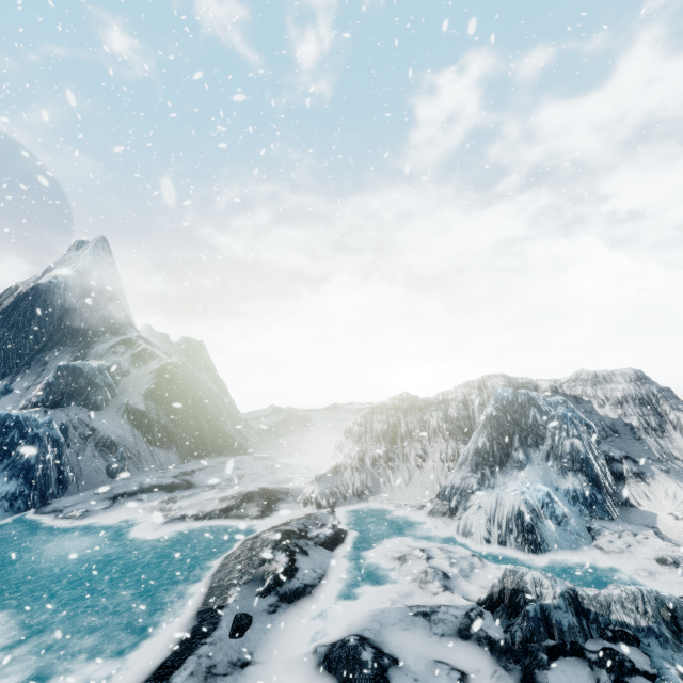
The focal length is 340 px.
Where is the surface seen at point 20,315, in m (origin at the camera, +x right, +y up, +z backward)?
(-39.68, 3.23, -42.25)

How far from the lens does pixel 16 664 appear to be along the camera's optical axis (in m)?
8.00

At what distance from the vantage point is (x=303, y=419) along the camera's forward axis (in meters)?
48.0

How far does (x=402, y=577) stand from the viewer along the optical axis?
1002 cm

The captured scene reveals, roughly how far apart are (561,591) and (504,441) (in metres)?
10.5

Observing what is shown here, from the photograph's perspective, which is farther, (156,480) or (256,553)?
(156,480)

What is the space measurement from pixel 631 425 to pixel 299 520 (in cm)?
1643

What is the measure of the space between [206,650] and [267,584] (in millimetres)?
2339

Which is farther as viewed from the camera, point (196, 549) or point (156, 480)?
point (156, 480)

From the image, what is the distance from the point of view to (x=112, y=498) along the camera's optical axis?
2033 cm

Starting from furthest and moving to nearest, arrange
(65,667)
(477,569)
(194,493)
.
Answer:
(194,493) → (477,569) → (65,667)

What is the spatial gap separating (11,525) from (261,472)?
1386 centimetres

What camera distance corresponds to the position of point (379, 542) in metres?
12.8

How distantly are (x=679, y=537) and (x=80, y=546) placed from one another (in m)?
22.8

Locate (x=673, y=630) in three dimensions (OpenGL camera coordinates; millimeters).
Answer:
(6073, -5273, -6238)

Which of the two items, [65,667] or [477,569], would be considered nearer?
[65,667]

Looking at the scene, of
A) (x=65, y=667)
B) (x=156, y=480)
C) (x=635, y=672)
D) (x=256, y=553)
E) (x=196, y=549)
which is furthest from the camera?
(x=156, y=480)

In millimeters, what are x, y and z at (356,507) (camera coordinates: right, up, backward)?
(757, -8117, -16703)

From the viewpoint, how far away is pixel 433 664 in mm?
6688

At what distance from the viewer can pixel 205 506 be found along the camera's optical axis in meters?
17.7

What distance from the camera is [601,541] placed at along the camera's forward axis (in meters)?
11.0

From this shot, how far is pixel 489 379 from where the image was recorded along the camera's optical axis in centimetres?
2317

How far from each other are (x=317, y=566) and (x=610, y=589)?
7529mm
